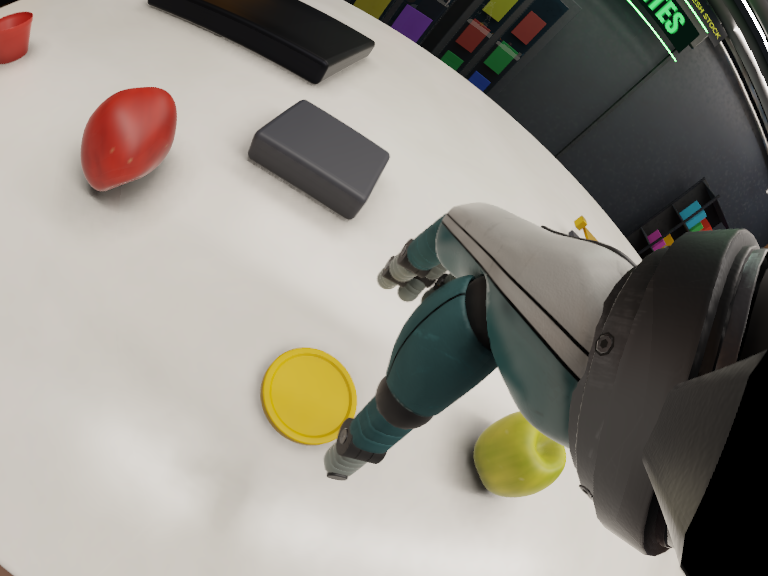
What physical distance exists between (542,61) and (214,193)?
4370 millimetres

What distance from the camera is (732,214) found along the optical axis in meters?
3.405

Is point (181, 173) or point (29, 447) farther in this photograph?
point (181, 173)

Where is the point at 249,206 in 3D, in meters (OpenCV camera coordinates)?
(-0.129, -0.078, 0.307)

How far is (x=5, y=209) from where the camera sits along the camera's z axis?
0.516 ft

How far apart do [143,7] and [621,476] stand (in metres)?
0.805

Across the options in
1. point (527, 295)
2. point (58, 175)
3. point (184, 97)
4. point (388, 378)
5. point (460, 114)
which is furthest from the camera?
point (460, 114)

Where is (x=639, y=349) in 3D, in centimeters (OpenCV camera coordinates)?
(3.6, 0.9, 3.8)

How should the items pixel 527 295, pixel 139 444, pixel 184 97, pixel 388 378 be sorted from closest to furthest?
pixel 527 295
pixel 388 378
pixel 139 444
pixel 184 97

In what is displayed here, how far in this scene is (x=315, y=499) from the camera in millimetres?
211

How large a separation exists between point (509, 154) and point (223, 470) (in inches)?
36.32

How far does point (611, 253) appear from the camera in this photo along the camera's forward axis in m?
0.066

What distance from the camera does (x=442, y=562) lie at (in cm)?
22.7

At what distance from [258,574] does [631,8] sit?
493.2 centimetres

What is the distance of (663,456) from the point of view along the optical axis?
0.067 feet

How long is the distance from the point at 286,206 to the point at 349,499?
0.901 feet

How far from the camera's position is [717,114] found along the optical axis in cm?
259.3

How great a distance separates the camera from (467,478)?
0.937 ft

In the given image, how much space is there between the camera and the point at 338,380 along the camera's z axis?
263mm

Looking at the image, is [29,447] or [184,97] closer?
[29,447]

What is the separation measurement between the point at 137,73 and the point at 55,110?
0.415 ft

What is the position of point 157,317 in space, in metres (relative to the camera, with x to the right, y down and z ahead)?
(-0.166, 0.022, 0.213)

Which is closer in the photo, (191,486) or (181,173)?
(191,486)
